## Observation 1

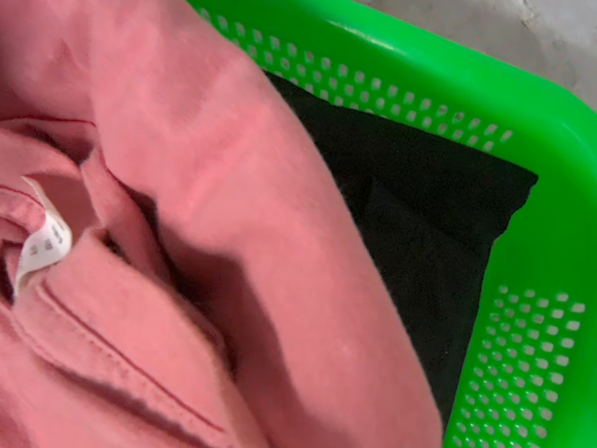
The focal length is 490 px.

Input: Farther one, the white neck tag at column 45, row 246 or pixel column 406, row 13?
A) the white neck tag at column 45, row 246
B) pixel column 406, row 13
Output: B) pixel column 406, row 13
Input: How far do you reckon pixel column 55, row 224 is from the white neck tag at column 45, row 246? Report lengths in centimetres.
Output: 0.7 centimetres
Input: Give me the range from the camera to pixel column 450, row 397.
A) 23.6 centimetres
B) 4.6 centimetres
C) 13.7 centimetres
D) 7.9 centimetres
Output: A) 23.6 centimetres
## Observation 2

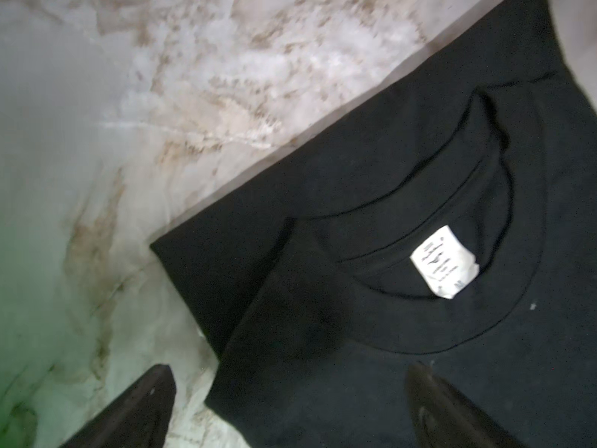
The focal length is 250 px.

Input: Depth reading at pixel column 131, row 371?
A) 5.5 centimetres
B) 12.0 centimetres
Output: B) 12.0 centimetres
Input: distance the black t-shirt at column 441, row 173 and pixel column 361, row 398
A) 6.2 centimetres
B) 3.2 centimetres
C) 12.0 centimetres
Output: C) 12.0 centimetres
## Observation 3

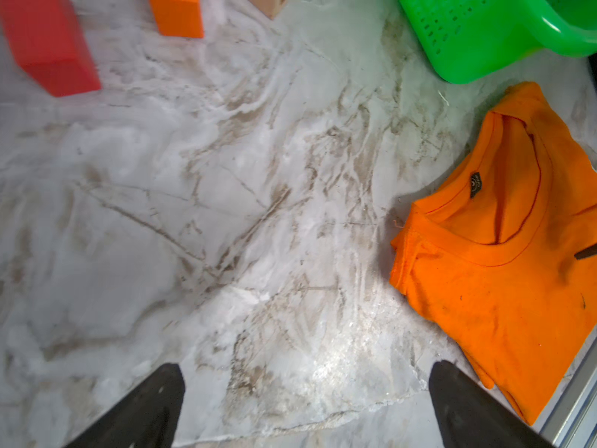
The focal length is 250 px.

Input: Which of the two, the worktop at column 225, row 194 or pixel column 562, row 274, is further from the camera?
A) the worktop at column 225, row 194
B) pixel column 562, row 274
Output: B) pixel column 562, row 274
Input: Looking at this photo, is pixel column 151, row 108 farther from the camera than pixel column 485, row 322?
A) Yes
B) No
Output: B) No
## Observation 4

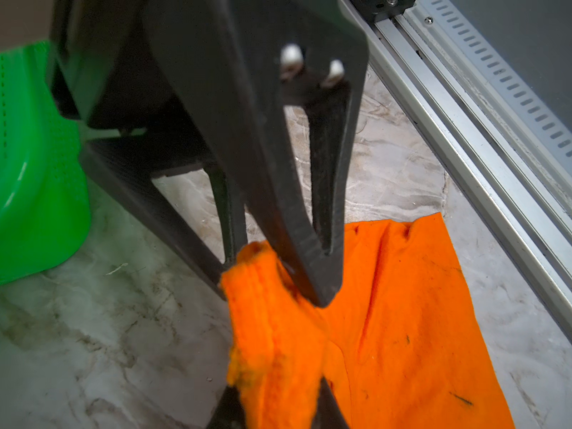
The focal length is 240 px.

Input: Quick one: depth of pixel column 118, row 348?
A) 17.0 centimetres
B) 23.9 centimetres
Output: A) 17.0 centimetres
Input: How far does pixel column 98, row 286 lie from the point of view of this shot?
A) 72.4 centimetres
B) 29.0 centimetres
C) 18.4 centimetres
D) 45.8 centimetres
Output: C) 18.4 centimetres
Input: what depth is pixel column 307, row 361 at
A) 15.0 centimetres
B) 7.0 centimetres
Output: B) 7.0 centimetres
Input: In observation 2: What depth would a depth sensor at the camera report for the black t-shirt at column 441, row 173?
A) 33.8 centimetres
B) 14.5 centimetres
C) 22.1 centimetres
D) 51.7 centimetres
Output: B) 14.5 centimetres
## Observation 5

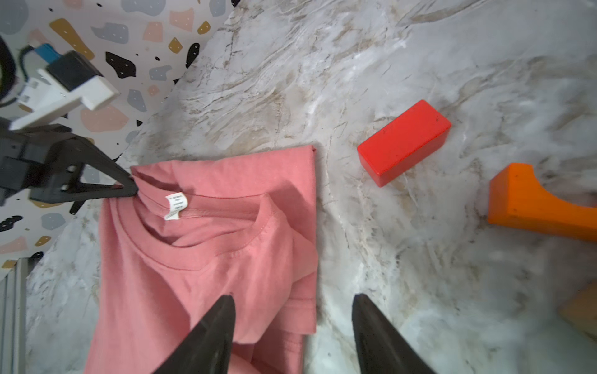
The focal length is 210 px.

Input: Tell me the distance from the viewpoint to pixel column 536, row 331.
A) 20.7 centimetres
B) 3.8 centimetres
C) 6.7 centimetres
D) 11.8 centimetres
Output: D) 11.8 centimetres
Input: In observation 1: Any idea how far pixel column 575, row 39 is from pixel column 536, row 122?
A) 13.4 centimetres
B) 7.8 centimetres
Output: A) 13.4 centimetres
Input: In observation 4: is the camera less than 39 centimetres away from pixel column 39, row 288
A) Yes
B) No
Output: A) Yes
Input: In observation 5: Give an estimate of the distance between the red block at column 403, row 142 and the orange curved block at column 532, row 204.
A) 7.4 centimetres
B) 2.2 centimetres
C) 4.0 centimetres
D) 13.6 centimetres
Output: A) 7.4 centimetres
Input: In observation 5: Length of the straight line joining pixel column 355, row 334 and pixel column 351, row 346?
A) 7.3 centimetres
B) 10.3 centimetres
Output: A) 7.3 centimetres
